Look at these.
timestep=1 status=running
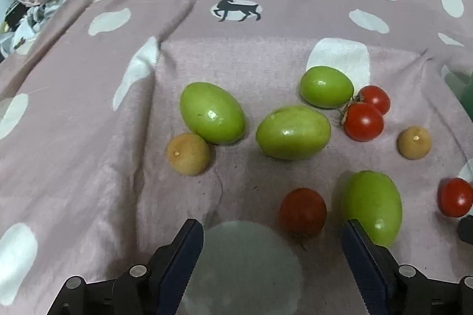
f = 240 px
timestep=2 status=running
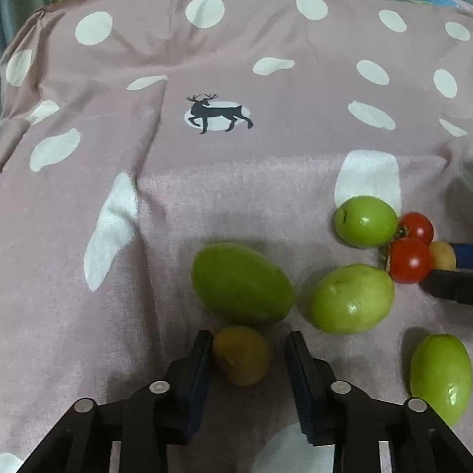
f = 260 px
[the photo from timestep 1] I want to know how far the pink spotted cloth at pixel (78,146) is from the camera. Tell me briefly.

It's about 14.6 cm away.

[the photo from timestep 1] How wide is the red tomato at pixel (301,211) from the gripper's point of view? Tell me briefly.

It measures about 2.5 cm.

